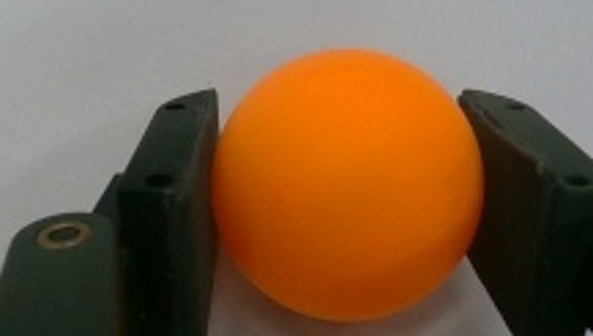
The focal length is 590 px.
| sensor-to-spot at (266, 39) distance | 12.4 cm. |
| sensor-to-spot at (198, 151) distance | 8.4 cm. |
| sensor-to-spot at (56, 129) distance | 10.9 cm. |
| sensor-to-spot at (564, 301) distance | 7.9 cm. |
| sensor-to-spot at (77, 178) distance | 10.6 cm. |
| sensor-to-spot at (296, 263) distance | 8.1 cm. |
